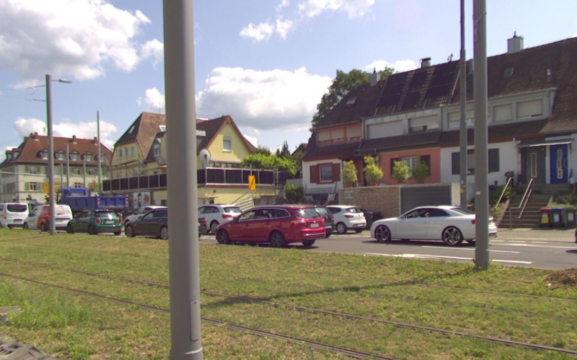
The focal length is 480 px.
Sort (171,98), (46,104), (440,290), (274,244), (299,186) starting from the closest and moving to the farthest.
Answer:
(171,98)
(440,290)
(274,244)
(46,104)
(299,186)

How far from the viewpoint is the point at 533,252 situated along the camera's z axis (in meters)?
14.1

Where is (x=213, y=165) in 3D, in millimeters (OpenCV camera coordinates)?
(-6974, -1263, 45114)

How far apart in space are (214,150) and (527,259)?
37.5 m

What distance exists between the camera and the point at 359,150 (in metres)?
35.0

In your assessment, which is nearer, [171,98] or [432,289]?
[171,98]

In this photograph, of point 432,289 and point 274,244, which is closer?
point 432,289

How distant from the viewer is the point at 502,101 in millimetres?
29593

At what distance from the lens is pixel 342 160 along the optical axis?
35035 millimetres

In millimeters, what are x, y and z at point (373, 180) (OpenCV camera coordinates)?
(5043, 18, 28820)

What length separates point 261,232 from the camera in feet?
55.8

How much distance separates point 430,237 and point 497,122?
51.6 ft

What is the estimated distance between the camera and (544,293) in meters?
8.42

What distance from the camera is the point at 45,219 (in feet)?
98.7

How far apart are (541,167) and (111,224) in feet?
78.7

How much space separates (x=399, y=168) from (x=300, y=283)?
2002 cm

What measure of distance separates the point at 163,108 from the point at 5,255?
633 inches

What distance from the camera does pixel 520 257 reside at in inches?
514

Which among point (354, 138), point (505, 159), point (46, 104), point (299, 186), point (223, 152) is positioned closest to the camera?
point (46, 104)

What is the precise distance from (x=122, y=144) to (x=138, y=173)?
4745 mm

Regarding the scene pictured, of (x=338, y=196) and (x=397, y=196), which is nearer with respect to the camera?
(x=397, y=196)

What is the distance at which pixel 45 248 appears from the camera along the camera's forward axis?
20.0 meters

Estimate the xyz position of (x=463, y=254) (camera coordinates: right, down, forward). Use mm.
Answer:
(5116, 2119, 14261)
